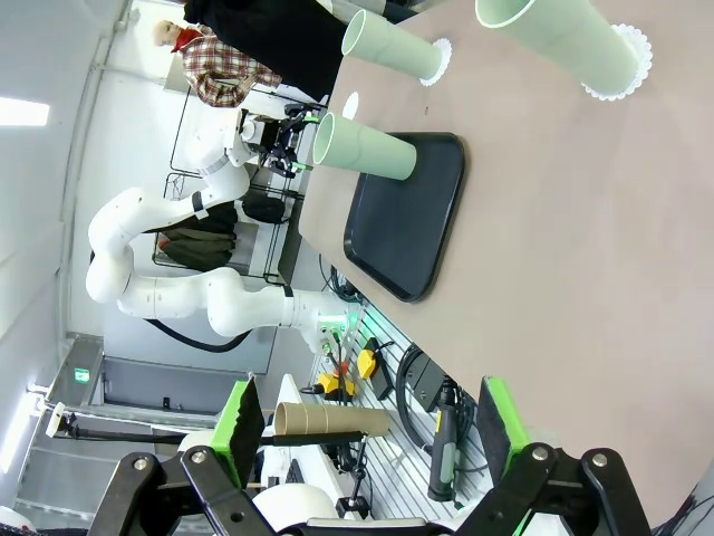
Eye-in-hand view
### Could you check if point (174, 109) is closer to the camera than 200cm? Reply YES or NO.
NO.

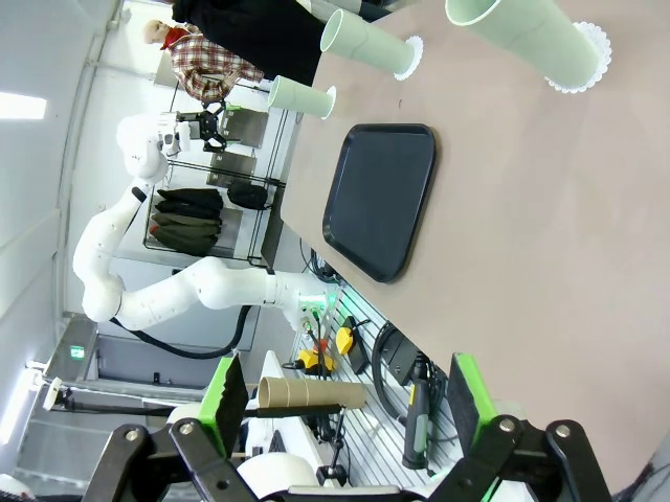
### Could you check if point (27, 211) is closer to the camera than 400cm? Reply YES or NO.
YES.

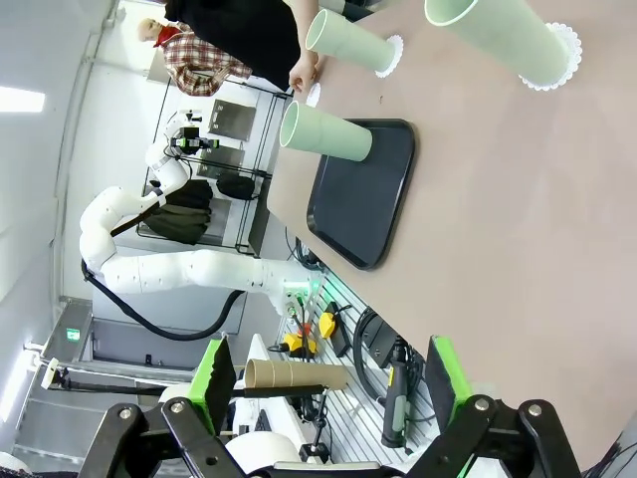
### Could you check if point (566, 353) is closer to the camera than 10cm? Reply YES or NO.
NO.

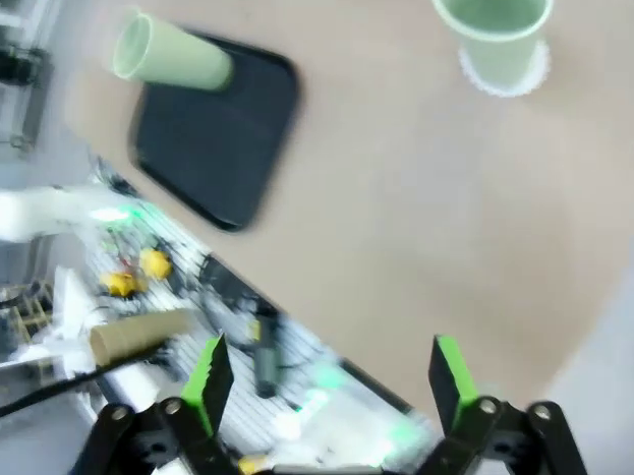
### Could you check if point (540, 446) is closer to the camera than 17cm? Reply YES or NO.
YES.

